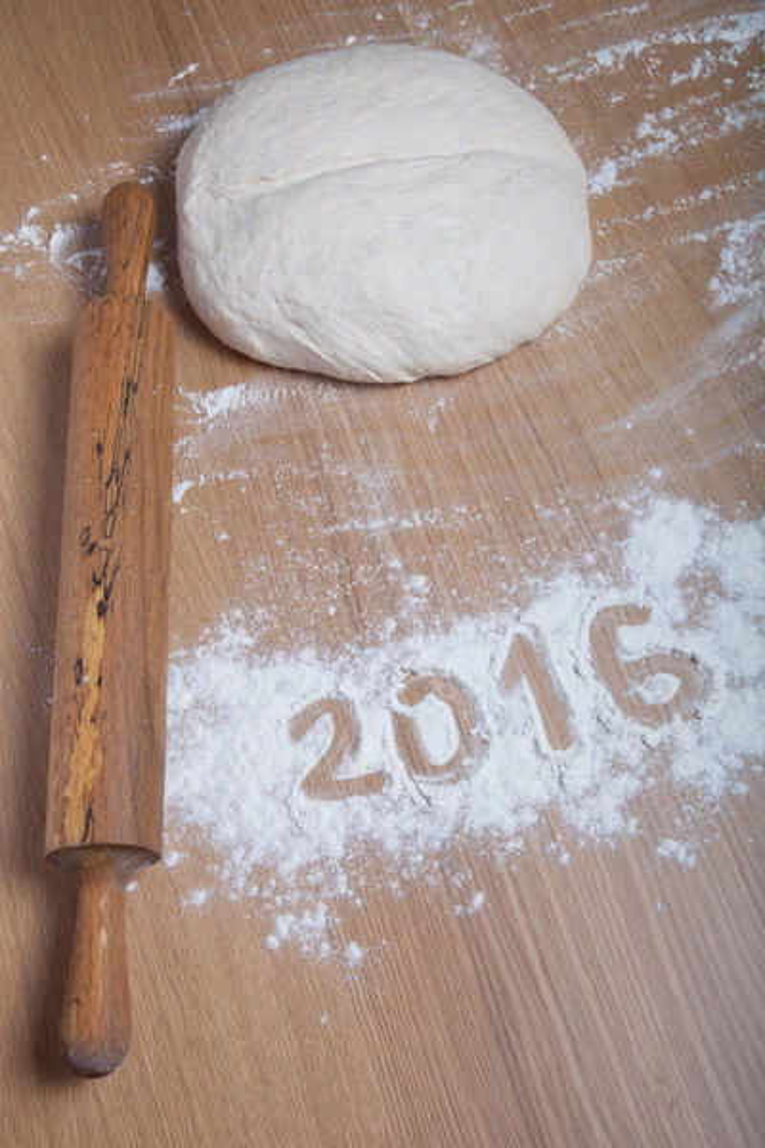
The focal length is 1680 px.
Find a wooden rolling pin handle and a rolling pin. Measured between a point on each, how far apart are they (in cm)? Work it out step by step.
Wooden rolling pin handle: pixel (100, 963), depth ~ 73.9 cm
Rolling pin: pixel (115, 628), depth ~ 77.1 cm
Offset across the image ~ 14.6 cm
Depth offset = 77.1 - 73.9 = 3.2 cm
Total distance = sqrt(offset across the image**2 + depth offset**2) = sqrt(14.6**2 + 3.2**2) = 14.9 cm
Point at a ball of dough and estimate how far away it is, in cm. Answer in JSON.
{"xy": [381, 217], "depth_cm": 84.1}
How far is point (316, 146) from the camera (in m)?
0.856
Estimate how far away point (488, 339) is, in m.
0.856
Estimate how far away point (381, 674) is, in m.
0.829
